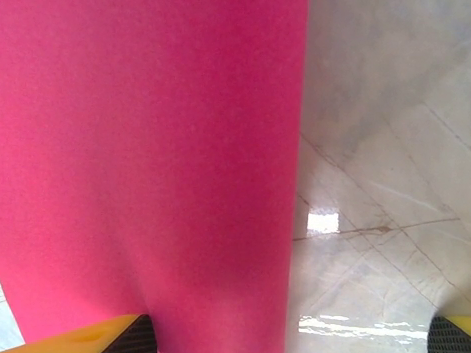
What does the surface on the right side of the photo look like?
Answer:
Shiny, pale marble-like stone
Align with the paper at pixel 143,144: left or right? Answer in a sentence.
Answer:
That's left.
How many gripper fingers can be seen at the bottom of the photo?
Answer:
Two
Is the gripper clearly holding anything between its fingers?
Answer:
No, nothing is clearly held between the fingers.
